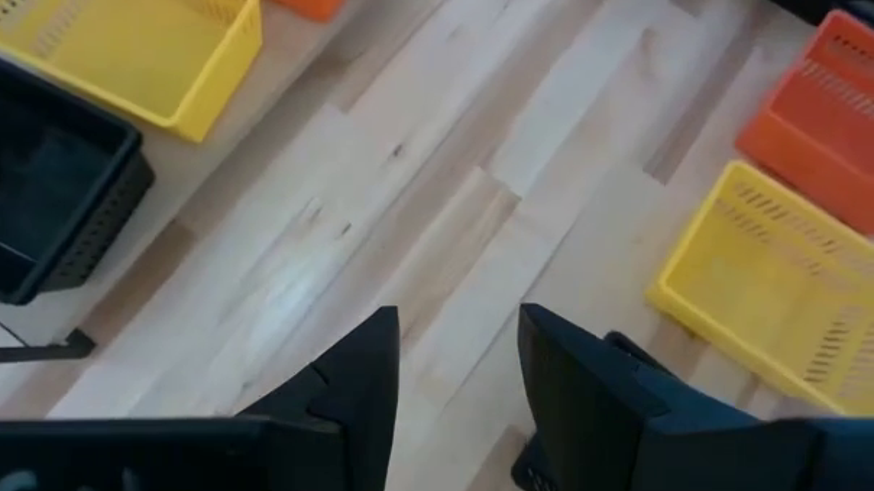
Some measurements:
Estimate the straight-line distance from the gripper tips to the yellow basket at x=766, y=278. (in inches) Leave out the unit. Answer: 14.2
The orange basket at x=792, y=136: lateral and vertical shift needed to align the TCP? (in inches) Answer: right: 10.4, up: 0.6
How far ahead along the tool axis is the black basket at x=49, y=170 from the TCP? (in inches) Leave out the unit. Answer: 8.4
What's the distance to the orange basket at x=792, y=136 from the camera position? (in inches) Leave out the unit. Answer: 13.4
How far should the hand move laterally to line up with the black basket at x=49, y=170? (in inches) Answer: left: 10.2
